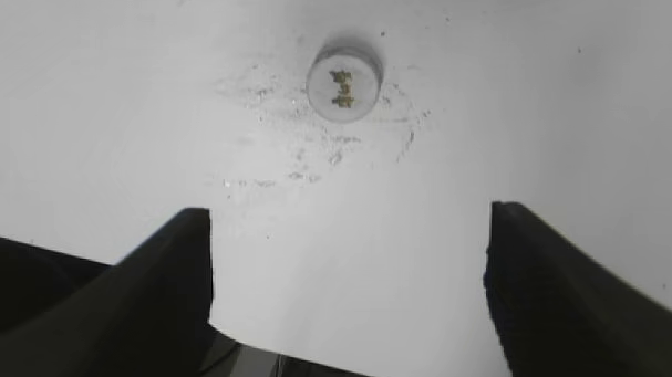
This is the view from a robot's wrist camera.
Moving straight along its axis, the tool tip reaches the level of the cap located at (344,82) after 0.096 m.
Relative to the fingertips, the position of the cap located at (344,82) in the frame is higher.
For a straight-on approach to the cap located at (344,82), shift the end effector 0.001 m left and 0.005 m up.
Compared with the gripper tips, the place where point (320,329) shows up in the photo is lower.
